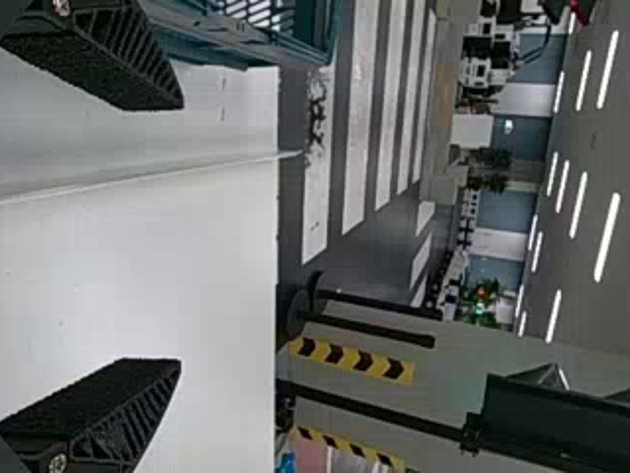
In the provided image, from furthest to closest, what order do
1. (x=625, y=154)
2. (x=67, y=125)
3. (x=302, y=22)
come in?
(x=625, y=154), (x=302, y=22), (x=67, y=125)

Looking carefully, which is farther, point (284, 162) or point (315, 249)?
point (315, 249)

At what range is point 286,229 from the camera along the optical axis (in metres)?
2.499

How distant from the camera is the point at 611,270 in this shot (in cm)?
523.5

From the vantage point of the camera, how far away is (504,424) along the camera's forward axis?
160.3 cm

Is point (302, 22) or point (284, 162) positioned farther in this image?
point (284, 162)

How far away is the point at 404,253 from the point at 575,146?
5.553m

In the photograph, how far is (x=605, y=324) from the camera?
5.088 m

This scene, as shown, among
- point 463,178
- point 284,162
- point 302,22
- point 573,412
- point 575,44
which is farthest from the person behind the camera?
point 575,44

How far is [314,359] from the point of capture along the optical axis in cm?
272.1

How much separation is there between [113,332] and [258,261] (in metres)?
0.269

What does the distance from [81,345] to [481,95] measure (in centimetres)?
1054.3

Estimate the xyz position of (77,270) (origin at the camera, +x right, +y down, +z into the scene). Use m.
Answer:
(-0.205, 0.030, 0.383)

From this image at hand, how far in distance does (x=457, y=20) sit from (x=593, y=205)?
3.691 meters

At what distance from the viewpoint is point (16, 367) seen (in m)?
0.347

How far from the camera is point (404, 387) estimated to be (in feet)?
8.357

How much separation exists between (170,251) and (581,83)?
1144.9 cm

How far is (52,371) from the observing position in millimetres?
376

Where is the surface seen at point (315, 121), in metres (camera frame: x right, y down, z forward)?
(0.010, -0.711, 2.635)

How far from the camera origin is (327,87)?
8.857 ft

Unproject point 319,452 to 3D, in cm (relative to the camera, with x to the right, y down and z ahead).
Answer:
(3.9, 152.5, 301.4)

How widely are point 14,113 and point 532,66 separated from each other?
1608.5 cm

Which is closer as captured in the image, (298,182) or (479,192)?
(298,182)
